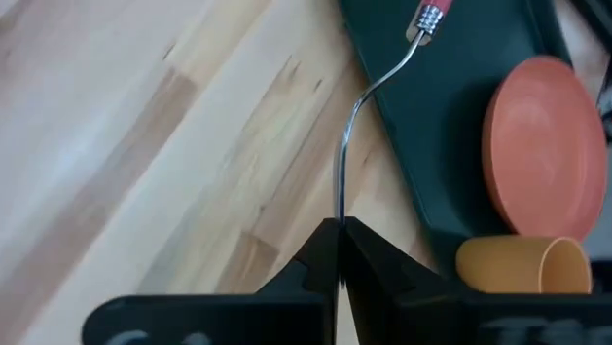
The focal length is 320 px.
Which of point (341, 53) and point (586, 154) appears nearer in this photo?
point (341, 53)

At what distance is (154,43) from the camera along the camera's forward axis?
0.850ft

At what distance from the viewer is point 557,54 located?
455 millimetres

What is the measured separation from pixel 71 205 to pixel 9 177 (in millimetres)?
41

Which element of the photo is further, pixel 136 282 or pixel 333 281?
pixel 136 282

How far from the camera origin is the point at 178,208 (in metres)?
0.257

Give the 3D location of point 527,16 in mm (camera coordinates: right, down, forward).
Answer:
(321, -226, 450)

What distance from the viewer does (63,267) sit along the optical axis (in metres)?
0.225

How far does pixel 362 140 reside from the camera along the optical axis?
33.1 cm

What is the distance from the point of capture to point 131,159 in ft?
0.810

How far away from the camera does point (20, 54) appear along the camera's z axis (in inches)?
8.86

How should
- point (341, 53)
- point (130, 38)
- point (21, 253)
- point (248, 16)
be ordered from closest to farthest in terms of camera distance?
1. point (21, 253)
2. point (130, 38)
3. point (248, 16)
4. point (341, 53)

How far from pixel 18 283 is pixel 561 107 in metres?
0.620

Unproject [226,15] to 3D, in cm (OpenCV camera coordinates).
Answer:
(-7.2, -14.1, 28.4)

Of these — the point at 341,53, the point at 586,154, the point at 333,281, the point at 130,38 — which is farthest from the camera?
the point at 586,154

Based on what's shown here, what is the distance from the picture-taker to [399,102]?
349 millimetres

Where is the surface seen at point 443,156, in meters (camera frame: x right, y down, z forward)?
(0.162, -0.019, 0.370)

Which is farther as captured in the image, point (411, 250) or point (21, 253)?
point (411, 250)

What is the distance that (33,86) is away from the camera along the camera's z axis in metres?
0.226

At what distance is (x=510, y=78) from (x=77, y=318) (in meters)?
0.494

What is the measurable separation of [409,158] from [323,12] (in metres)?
0.179

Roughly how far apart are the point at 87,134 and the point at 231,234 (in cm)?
13.3

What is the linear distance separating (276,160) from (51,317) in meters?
0.203
